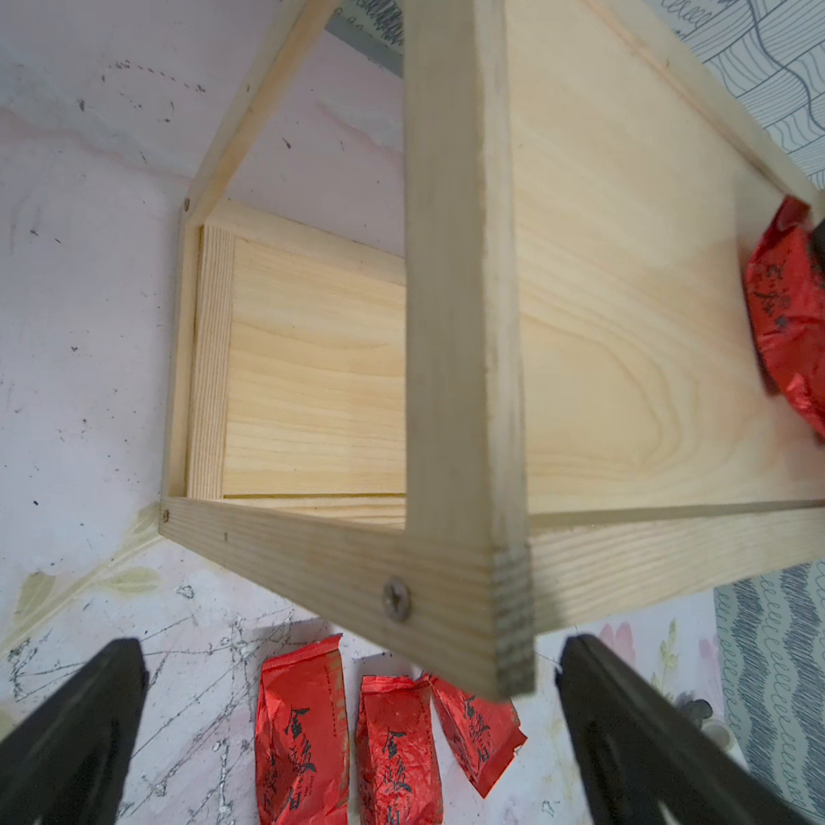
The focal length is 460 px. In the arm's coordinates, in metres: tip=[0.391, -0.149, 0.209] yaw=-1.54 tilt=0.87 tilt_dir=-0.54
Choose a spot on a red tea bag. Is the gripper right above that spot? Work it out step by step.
Red tea bag: at (303, 768)
Spot straight below the gripper: (164, 573)
Error right in the image ≈ 0.077 m
Error up in the image ≈ -0.098 m
Image right, in the arm's axes = (cos(yaw), sin(yaw)) = (cos(-1.54), sin(-1.54)) = (0.031, -1.000)
Image up, in the arm's axes = (-sin(yaw), cos(yaw)) = (1.000, 0.031)
Move = error right × image right + error up × image up = 0.077 × (0.031, -1.000) + (-0.098) × (1.000, 0.031) = (-0.096, -0.080) m
Target = tip + move = (0.391, -0.149) + (-0.096, -0.080) = (0.295, -0.229) m
Length of the move = √((-0.096)² + (-0.080)²) = 0.125 m
Lined up (within 0.02 m)? 0.125 ≥ 0.02, so no
